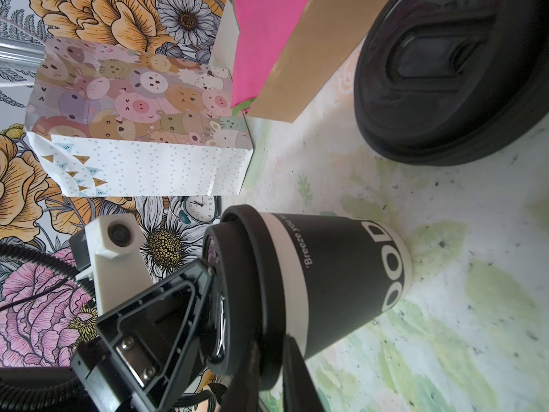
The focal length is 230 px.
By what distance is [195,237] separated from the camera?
2.177 feet

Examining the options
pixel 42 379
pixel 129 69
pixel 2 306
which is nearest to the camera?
pixel 42 379

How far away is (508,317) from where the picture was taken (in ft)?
0.38

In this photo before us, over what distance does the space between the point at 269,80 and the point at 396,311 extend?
0.655ft

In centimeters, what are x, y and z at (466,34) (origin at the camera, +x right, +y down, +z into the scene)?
(7.8, -6.5, 9.8)

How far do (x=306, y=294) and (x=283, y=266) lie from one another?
0.02 m

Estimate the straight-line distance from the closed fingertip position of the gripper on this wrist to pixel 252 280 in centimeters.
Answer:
2.6

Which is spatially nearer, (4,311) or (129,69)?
(129,69)

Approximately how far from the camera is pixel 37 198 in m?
0.52

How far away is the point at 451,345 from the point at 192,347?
15.3 cm

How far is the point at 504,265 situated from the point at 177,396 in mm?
185

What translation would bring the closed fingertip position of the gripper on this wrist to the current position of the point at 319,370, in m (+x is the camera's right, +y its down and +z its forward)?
(0.050, 0.115, 0.155)

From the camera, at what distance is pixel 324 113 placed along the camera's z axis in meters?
0.23

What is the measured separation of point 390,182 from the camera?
0.17 metres

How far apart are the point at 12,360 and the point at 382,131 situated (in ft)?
2.57

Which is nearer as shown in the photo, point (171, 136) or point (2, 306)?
point (171, 136)

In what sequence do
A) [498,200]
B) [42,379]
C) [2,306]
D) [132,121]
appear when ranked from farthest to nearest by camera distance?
[2,306] > [132,121] > [42,379] > [498,200]

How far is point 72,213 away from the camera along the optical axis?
1.784 ft

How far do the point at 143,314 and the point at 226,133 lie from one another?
0.28m

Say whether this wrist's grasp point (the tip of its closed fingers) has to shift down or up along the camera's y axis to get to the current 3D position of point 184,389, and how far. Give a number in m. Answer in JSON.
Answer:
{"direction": "down", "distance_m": 0.045}

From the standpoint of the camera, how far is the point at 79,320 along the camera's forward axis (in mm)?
524

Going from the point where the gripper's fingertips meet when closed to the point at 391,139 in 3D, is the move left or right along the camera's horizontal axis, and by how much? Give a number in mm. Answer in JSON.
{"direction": "right", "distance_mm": 63}

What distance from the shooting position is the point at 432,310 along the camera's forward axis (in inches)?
5.69

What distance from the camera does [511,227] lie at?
113 millimetres

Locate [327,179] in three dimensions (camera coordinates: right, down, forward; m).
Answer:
(0.051, -0.023, 0.224)

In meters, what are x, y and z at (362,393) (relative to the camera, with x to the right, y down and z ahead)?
(0.076, 0.152, 0.195)

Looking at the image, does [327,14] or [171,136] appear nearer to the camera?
[327,14]
